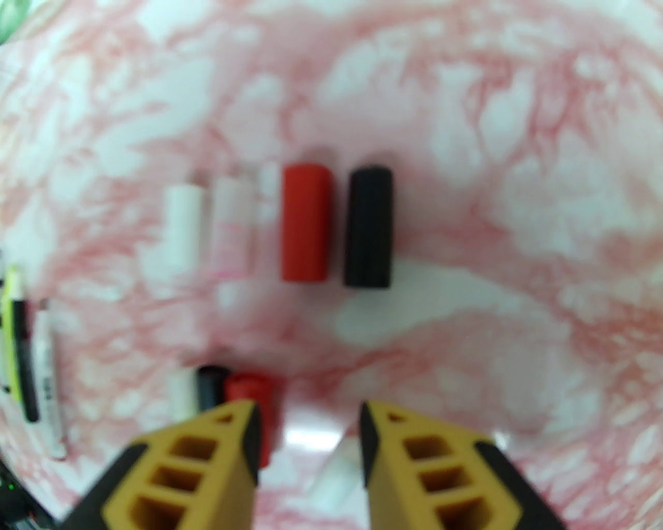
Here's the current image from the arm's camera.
> Who's closer to the camera, the spot at pixel (457, 269) or the spot at pixel (473, 441)? Answer in a sentence.
Checking the spot at pixel (457, 269) against the spot at pixel (473, 441), the one with less depth is the spot at pixel (473, 441).
> Which object lies further away from the lens, the spot at pixel (182, 431) or the spot at pixel (258, 227)? Answer in a sentence.
Of the spot at pixel (182, 431) and the spot at pixel (258, 227), the more remote from the camera is the spot at pixel (258, 227).
> What's the z-distance of the spot at pixel (436, 365) from the camera? I need it in cm. Answer in a sentence.
The spot at pixel (436, 365) appears at a camera distance of 10.6 cm.
